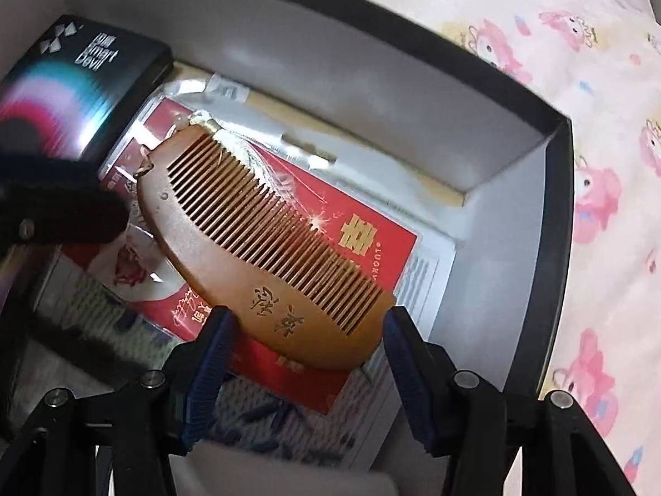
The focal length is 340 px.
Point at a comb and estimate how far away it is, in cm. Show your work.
Pixel: (240, 243)
Edges: (215, 303), (298, 212)
Size in pixels = sqrt((298 - 215)^2 + (303 - 212)^2) = 123 px
Physical size ≈ 5.2 cm
Distance from the camera = focal length * physical size / size in pixels = 340 * 5.2 / 123 = 14.4 cm
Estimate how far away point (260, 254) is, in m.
0.137
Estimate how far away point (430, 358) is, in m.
0.087
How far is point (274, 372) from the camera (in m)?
0.137
